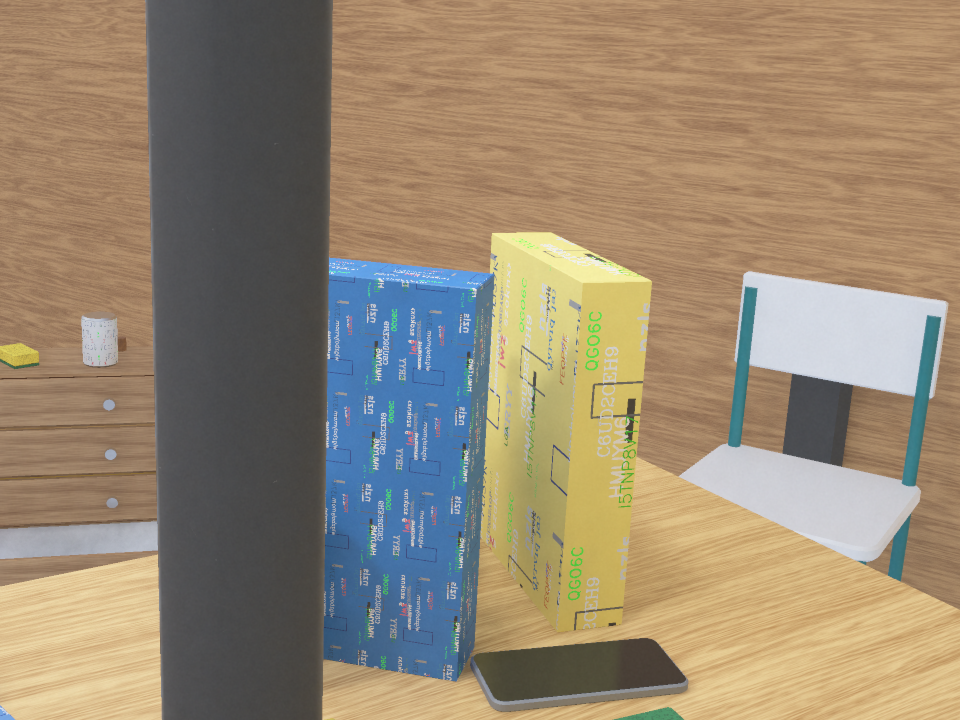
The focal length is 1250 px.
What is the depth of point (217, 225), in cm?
42.1
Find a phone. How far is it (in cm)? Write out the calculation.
Location: (576, 674)
Opposite edges: (479, 683), (676, 665)
Apparent span = sqrt((676 - 479)**2 + (683 - 665)**2) = 198 px
Actual span ~ 14.9 cm
Depth = focal length * actual span / apparent span = 1250 * 14.9 / 198 = 94.1 cm
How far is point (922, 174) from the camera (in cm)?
267.4
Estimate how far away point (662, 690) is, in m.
0.888
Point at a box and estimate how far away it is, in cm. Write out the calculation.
Location: (563, 424)
Opposite edges: (557, 631), (572, 243)
Apparent span = sqrt((572 - 557)**2 + (631 - 243)**2) = 388 px
Actual span ~ 31.0 cm
Depth = focal length * actual span / apparent span = 1250 * 31.0 / 388 = 99.9 cm
